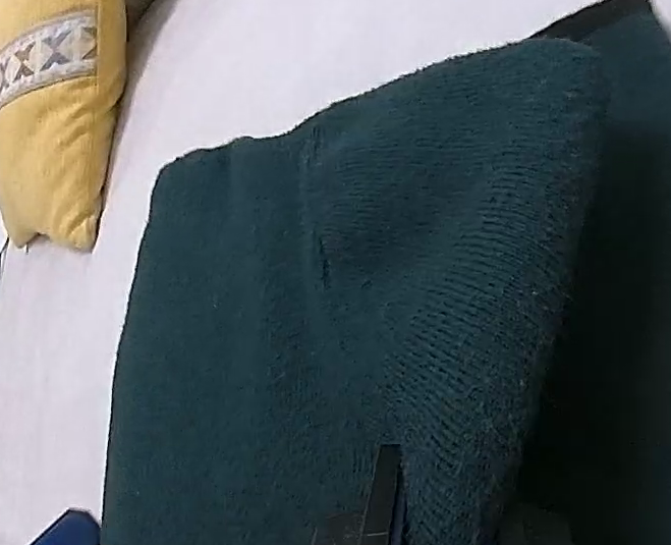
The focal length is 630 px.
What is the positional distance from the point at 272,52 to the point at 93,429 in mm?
292

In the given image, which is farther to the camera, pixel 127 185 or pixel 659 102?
pixel 127 185

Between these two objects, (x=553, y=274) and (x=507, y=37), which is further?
(x=507, y=37)

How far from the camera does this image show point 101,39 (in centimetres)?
55.6

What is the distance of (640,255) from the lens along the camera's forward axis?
130 mm

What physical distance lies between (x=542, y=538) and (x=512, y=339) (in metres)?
0.037

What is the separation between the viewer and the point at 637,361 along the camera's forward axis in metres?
0.124

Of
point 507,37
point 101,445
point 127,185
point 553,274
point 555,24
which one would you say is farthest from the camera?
point 127,185

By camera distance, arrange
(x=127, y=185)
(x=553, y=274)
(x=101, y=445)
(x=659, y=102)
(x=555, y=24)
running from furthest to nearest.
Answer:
(x=127, y=185), (x=101, y=445), (x=555, y=24), (x=659, y=102), (x=553, y=274)

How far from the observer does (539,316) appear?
0.107 metres

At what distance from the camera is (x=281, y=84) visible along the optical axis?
0.343 m

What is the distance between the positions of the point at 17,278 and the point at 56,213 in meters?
0.378

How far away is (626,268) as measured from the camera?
5.15 inches

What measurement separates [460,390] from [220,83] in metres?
0.361

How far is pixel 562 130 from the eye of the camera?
115mm

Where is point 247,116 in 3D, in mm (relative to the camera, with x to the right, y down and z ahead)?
(-54, -92, 364)

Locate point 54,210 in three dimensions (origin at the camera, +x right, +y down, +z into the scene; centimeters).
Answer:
(-27.5, -6.1, 56.4)

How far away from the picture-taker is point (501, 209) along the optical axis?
0.119 m

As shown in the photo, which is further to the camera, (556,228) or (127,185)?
(127,185)

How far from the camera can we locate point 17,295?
2.725ft

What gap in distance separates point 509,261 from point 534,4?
0.137 meters

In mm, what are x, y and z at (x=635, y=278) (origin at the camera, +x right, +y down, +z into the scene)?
(67, 1, 129)

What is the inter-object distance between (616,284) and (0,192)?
2.387 ft
